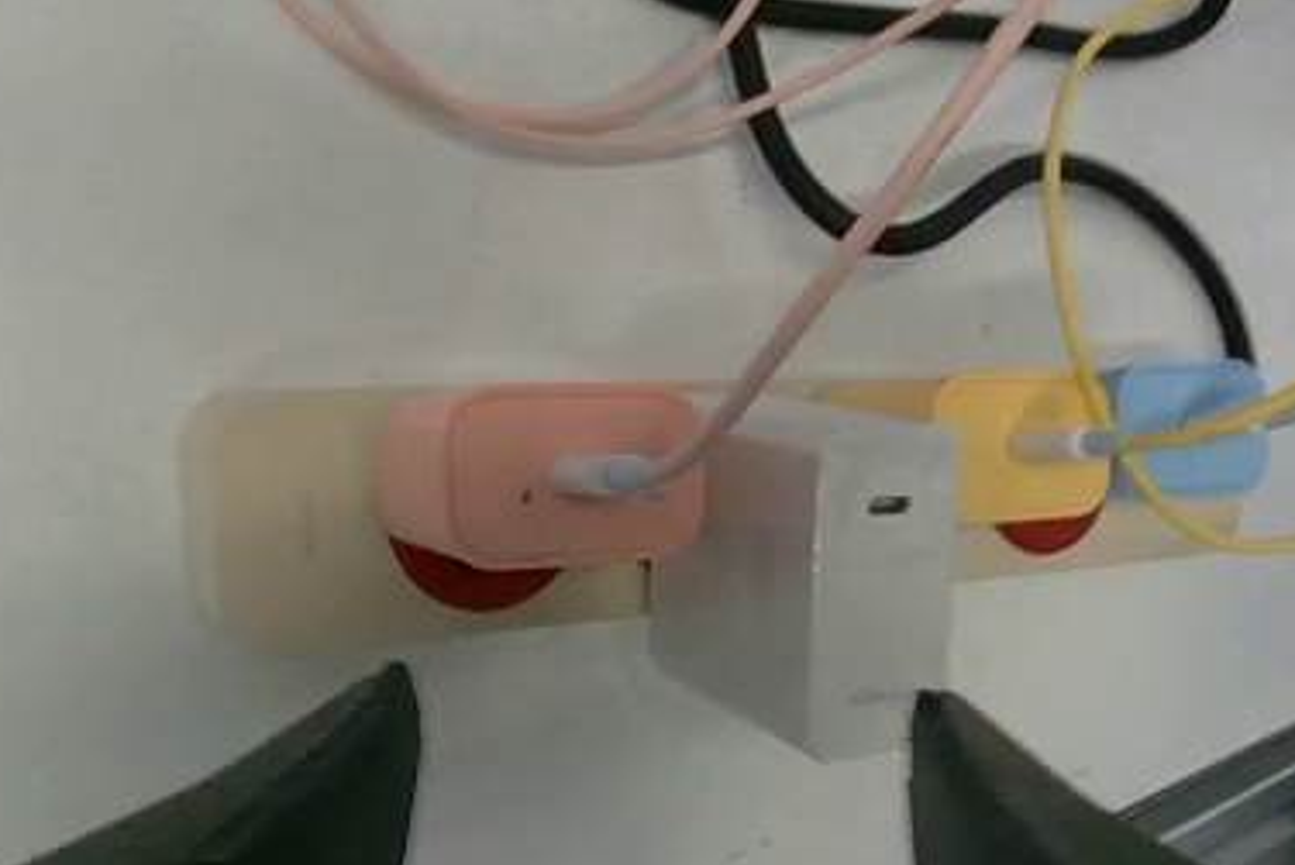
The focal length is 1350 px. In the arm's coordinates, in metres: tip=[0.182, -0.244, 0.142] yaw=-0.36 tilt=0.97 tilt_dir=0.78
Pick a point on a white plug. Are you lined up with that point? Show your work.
White plug: at (800, 615)
Where the gripper would land if it went straight down: (379, 630)
Gap right in the image ≈ 0.051 m
Gap up in the image ≈ 0.005 m
Image right, in the arm's axes = (cos(yaw), sin(yaw)) = (cos(-0.36), sin(-0.36)) = (0.936, -0.352)
Image up, in the arm's axes = (-sin(yaw), cos(yaw)) = (0.352, 0.936)
Move = gap right * image right + gap up * image up = 0.051 * (0.936, -0.352) + 0.005 * (0.352, 0.936) = (0.049, -0.013) m
New position = tip + move = (0.182, -0.244) + (0.049, -0.013) = (0.231, -0.257) m
Distance to move = sqrt(0.049^2 + (-0.013)^2) = 0.051 m
Lined up (within 0.02 m)? 0.051 >= 0.02, so no
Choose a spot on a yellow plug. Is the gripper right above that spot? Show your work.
Yellow plug: at (990, 408)
Where the gripper would land if it went straight down: (379, 630)
Gap right in the image ≈ 0.099 m
Gap up in the image ≈ 0.041 m
Image right, in the arm's axes = (cos(yaw), sin(yaw)) = (cos(-0.36), sin(-0.36)) = (0.936, -0.352)
Image up, in the arm's axes = (-sin(yaw), cos(yaw)) = (0.352, 0.936)
Move = gap right * image right + gap up * image up = 0.099 * (0.936, -0.352) + 0.041 * (0.352, 0.936) = (0.107, 0.004) m
New position = tip + move = (0.182, -0.244) + (0.107, 0.004) = (0.289, -0.240) m
Distance to move = sqrt(0.107^2 + 0.004^2) = 0.107 m
Lined up (within 0.02 m)? 0.107 >= 0.02, so no
